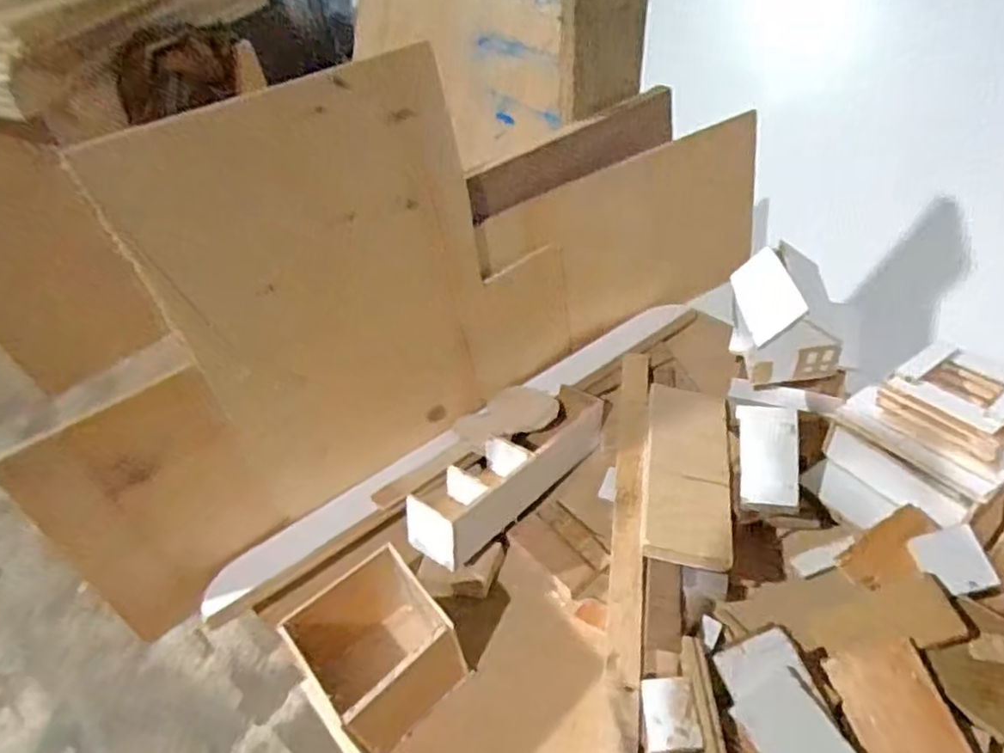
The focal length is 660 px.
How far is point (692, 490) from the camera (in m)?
0.567
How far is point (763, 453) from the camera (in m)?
0.581
